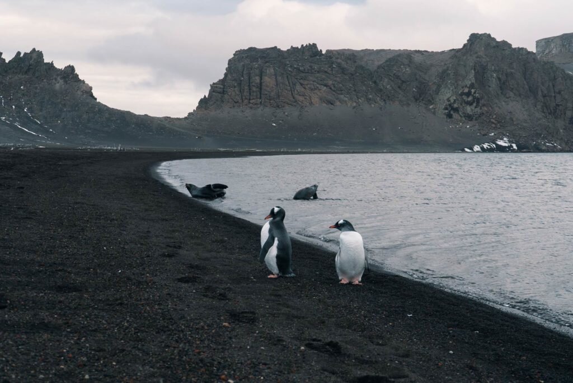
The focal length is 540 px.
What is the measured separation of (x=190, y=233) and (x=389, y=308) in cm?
759

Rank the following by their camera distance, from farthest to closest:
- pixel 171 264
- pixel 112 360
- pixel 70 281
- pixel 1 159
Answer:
1. pixel 1 159
2. pixel 171 264
3. pixel 70 281
4. pixel 112 360

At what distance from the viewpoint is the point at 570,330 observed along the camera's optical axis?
9344 mm

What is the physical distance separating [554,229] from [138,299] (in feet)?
68.0

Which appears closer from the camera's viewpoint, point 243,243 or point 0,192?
point 243,243

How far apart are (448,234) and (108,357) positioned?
1658 centimetres

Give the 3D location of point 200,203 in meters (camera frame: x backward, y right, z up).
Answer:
(-25.50, -4.09, -0.57)

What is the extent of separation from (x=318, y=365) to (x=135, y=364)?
217 centimetres

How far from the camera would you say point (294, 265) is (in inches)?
494

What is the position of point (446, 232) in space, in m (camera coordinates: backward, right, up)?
(-21.05, 6.30, -1.62)

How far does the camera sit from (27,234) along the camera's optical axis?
12375 millimetres

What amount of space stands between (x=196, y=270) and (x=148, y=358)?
4.64 m

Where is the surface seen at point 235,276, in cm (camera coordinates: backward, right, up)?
(-1077, -102, -170)

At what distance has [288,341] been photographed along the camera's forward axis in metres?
7.26

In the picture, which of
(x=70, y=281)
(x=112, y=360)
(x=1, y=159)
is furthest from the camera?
(x=1, y=159)

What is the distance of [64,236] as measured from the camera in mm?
12766

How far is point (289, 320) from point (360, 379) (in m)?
2.11

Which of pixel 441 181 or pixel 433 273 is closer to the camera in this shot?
pixel 433 273

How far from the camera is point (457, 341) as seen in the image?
798 cm

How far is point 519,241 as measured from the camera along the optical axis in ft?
64.6

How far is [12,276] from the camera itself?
877 cm

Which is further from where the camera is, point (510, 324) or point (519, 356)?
point (510, 324)

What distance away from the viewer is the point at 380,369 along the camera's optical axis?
6.61 meters
